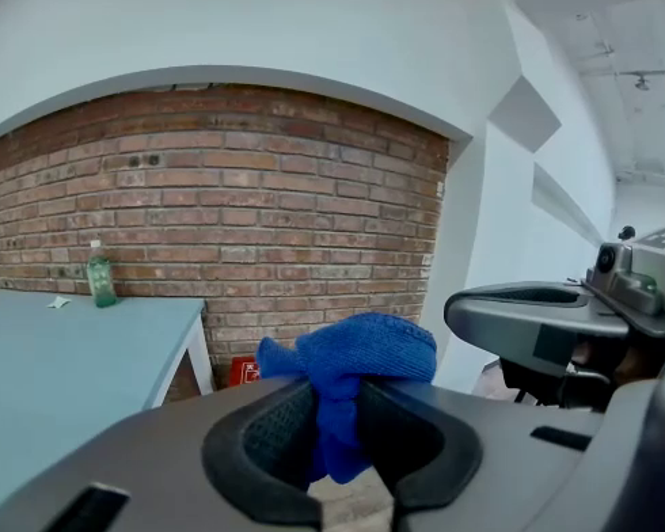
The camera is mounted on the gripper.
If I drew a straight line from the red box @ (240,369) to the cloth @ (349,364), how long would it be? Give it in cm. A rough figure will do.

Taking depth into account, the red box @ (240,369) and the cloth @ (349,364) are 70 cm apart.

At what distance from the camera does the cloth @ (349,364) appear? Give it in cm. A rough figure will do.

The depth of the cloth @ (349,364) is 8 cm.

Say the depth of the point at (367,133). Give it in cm. A rough figure will do.

From the viewpoint of this photo, the point at (367,133) is 65 cm away.

Estimate the camera's range to the red box @ (240,369). Give it in cm. A rough figure will do.

The camera's distance to the red box @ (240,369) comes out to 62 cm.

From the camera, how far is the point at (181,205)? Give it in cm. A rough figure will do.

From the lens, the point at (181,205) is about 54 cm away.

What depth would a depth sensor at the camera report for the point at (167,170)? Give it in cm. A rough figure will do.

The point at (167,170) sits 50 cm from the camera.

Is it the point at (338,268) or the point at (375,358) that's farther from the camera?

Of the point at (338,268) and the point at (375,358), the one farther from the camera is the point at (338,268).

